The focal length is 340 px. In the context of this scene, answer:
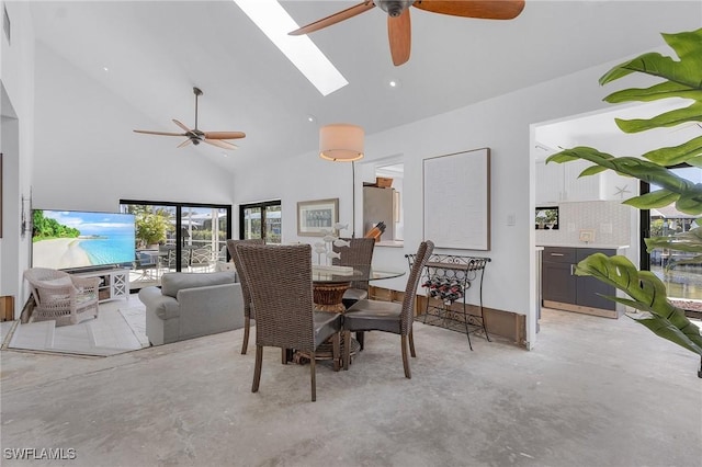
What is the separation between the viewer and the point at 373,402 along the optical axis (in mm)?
2195

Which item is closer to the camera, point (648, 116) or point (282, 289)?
point (282, 289)

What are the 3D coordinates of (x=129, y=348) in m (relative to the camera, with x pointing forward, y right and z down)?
(3.70, -2.39, 1.24)

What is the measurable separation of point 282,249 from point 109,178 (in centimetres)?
595

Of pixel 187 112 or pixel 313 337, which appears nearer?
pixel 313 337

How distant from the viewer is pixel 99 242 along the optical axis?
5879 mm

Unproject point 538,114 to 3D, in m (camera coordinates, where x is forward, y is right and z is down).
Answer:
(3.12, 1.71, -1.09)

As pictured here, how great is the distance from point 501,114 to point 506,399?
2588 mm

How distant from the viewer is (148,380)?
2455 mm

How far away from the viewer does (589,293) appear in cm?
452

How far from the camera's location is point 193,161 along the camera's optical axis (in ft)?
24.2

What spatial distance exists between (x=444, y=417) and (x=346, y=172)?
3.76 metres

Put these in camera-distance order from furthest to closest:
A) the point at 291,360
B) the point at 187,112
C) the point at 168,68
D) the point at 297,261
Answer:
the point at 187,112 > the point at 168,68 > the point at 291,360 > the point at 297,261

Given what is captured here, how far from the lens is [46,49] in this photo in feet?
17.9

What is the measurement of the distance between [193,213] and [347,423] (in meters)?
6.80

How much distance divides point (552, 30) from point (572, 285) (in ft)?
11.2

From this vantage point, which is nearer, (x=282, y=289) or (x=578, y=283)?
(x=282, y=289)

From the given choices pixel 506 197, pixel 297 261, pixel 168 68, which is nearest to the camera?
pixel 297 261

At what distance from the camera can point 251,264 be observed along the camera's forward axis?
7.26 ft

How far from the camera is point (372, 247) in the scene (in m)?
3.63

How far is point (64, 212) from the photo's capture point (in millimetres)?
5469

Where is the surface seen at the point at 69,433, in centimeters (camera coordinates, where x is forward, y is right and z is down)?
(184, -151, 108)

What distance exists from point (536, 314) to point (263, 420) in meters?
2.84
